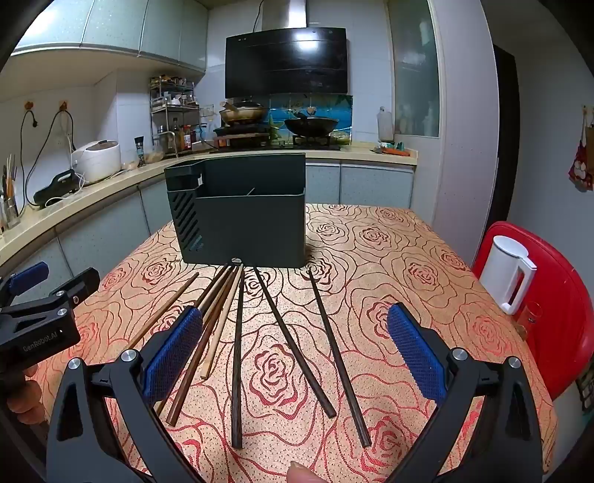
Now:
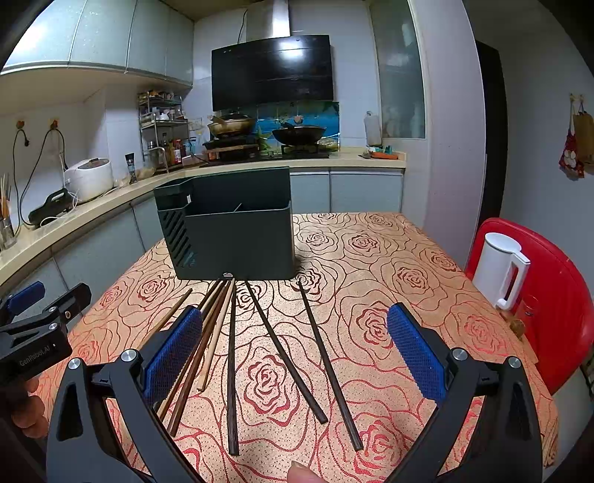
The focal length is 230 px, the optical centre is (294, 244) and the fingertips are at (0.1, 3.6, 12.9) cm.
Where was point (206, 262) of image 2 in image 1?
[214, 247]
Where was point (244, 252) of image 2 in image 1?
[254, 238]
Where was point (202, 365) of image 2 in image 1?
[207, 352]
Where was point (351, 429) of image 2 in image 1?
[360, 424]
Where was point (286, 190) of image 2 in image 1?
[300, 177]
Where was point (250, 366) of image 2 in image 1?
[257, 354]
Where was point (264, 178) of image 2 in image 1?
[279, 163]
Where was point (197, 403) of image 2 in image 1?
[200, 392]
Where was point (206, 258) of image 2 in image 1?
[214, 243]
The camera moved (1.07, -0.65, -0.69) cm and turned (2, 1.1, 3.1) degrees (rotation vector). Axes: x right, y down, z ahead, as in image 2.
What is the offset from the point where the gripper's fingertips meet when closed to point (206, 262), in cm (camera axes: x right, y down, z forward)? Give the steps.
Match in image 1: (214, 247)
Lens distortion: small
With the camera's turn undone = (214, 247) rotated by (-2, -1.1, -3.1) degrees = (209, 260)
Shift in x = 209 - 206 = 3 px, too small to triangulate
Depth ≈ 34.4 cm
Right of the camera ≈ -14.0 cm
Down from the camera ≈ 3.0 cm
Offset = (right, down, depth) - fingertips = (-14.0, 3.0, 34.4) - (0.1, 3.6, 12.9) = (-14.1, -0.6, 21.5) cm
Would closing now pinch that exact spot? no
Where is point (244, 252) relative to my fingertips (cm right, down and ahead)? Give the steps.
Match in image 1: (254, 238)
Lens distortion: small
With the camera's turn undone = (254, 238) rotated by (-2, -1.1, -3.1) degrees = (249, 248)
Shift in x = 249 - 244 = 5 px, too small to triangulate
Depth ≈ 33.1 cm
Right of the camera ≈ -7.3 cm
Down from the camera ≈ 1.3 cm
Offset = (right, down, depth) - fingertips = (-7.3, 1.3, 33.1) - (0.1, 3.6, 12.9) = (-7.4, -2.3, 20.2) cm
Would closing now pinch that exact spot? no
